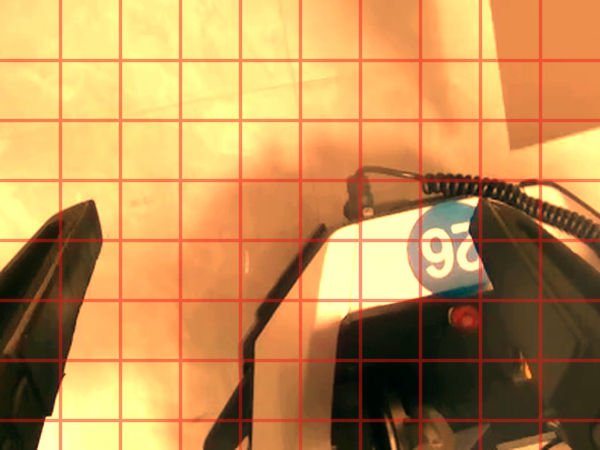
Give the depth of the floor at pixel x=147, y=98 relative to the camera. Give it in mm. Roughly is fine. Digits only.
727
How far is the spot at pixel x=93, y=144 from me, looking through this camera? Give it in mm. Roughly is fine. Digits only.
718
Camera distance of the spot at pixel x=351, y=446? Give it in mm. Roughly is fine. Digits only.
493
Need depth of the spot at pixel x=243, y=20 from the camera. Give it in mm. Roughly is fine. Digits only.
743
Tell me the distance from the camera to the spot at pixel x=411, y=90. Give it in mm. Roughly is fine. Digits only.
773
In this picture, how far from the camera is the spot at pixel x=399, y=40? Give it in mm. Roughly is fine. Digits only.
772
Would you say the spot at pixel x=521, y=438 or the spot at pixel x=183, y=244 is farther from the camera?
spot at pixel x=183, y=244
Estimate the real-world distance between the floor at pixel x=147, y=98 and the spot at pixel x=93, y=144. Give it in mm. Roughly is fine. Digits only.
105
